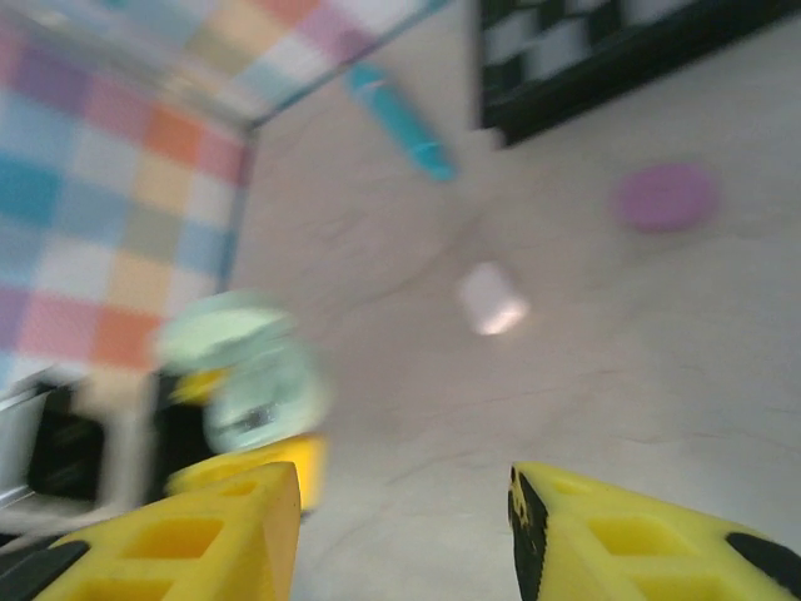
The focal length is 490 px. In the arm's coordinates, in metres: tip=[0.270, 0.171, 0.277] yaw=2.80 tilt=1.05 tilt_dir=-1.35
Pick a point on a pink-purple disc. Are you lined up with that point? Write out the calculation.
Pink-purple disc: pixel (671, 197)
Going straight down, the gripper lands at: (724, 485)
Offset right in the picture ≈ 0.013 m (measured in the arm's xy plane; from this camera angle, the point appears left of the landing spot)
Offset up in the picture ≈ 0.172 m
Picture right, in the arm's axes = (cos(yaw), sin(yaw)) = (cos(2.80), sin(2.80)) = (-0.942, 0.335)
Picture up, in the arm's axes = (-sin(yaw), cos(yaw)) = (-0.335, -0.942)
Move = offset right * picture right + offset up * picture up = 0.013 * (-0.942, 0.335) + 0.172 * (-0.335, -0.942) = (-0.070, -0.158) m
New position = tip + move = (0.270, 0.171) + (-0.070, -0.158) = (0.200, 0.013) m
Length of the move = sqrt((-0.070)^2 + (-0.158)^2) = 0.173 m
Lined up (within 0.02 m)? 0.173 >= 0.02, so no
